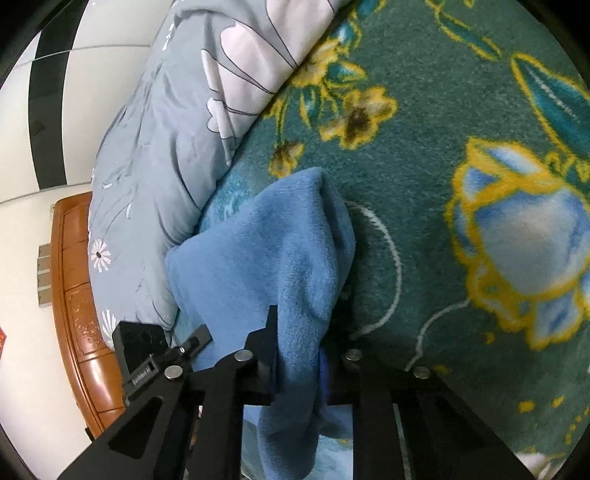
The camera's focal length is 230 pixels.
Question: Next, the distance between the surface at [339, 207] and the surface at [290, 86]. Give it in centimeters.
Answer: 9.9 cm

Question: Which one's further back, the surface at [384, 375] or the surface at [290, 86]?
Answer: The surface at [290, 86]

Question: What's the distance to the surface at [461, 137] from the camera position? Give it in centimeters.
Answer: 6.5 cm

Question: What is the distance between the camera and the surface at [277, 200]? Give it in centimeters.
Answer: 9.7 cm

